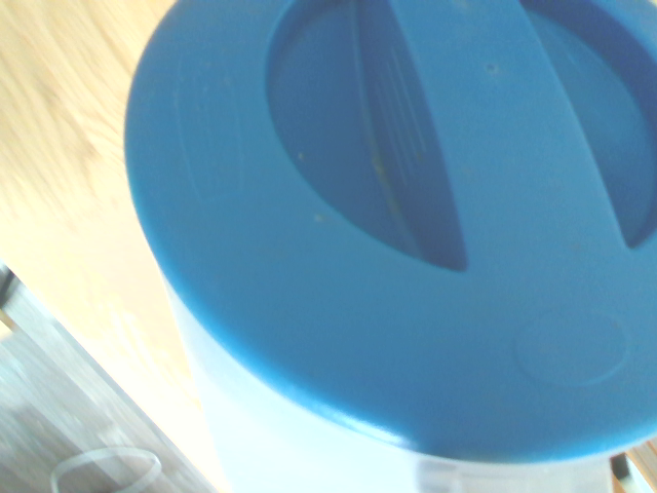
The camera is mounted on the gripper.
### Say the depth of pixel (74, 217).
40.1 cm

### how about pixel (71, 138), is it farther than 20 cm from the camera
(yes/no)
Yes

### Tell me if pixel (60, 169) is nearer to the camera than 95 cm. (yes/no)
Yes

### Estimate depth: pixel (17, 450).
151.8 cm

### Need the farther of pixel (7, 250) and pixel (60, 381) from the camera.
Pixel (60, 381)

